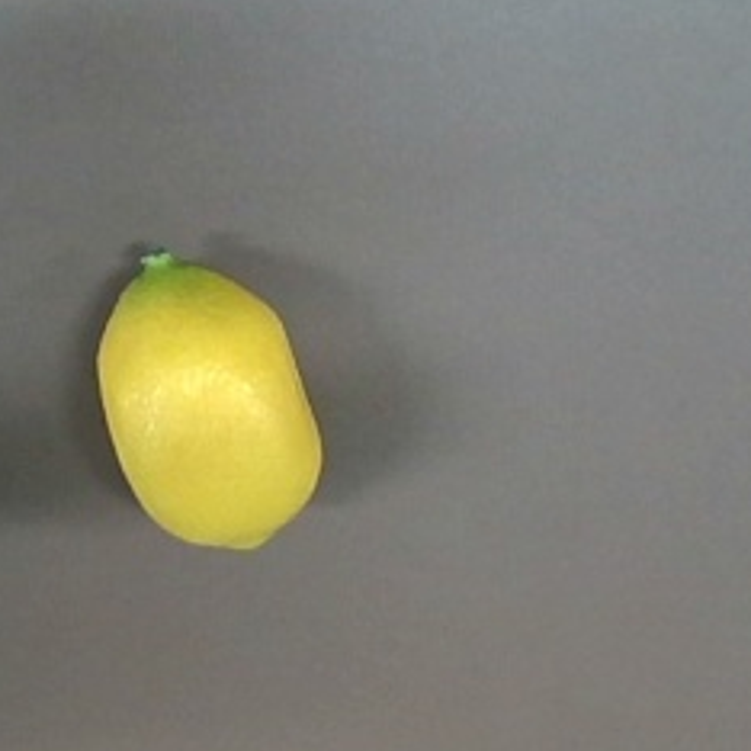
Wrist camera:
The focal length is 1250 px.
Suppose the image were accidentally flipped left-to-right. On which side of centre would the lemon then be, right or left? right
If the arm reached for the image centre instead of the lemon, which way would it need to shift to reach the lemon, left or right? left
